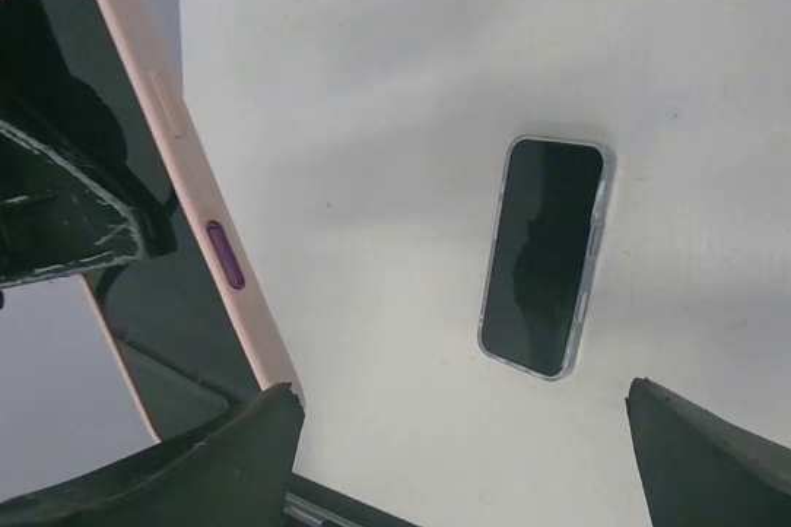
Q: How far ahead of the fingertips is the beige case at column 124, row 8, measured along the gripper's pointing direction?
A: 6.9 centimetres.
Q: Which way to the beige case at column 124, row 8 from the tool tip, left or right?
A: Left.
